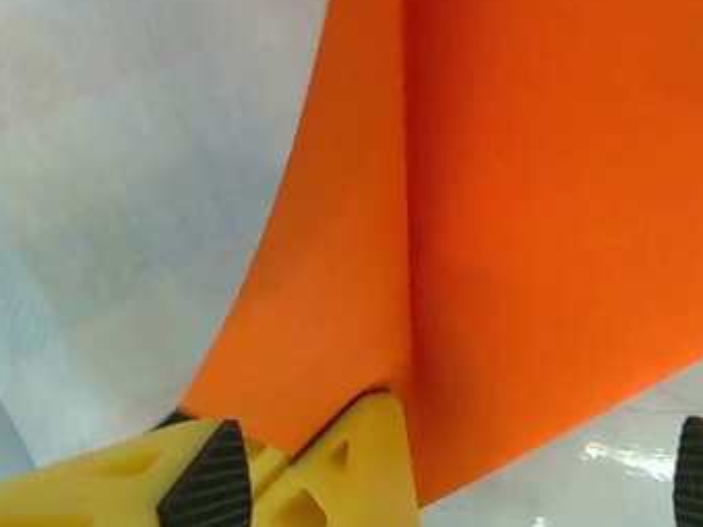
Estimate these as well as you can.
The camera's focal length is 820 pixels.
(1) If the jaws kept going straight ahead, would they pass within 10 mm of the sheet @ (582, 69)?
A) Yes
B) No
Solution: B)
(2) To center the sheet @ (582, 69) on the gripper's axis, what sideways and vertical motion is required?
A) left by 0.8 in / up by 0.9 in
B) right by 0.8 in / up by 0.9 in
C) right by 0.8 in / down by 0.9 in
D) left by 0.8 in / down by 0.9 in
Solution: B)
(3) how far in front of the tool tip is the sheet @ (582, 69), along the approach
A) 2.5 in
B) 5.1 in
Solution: A)
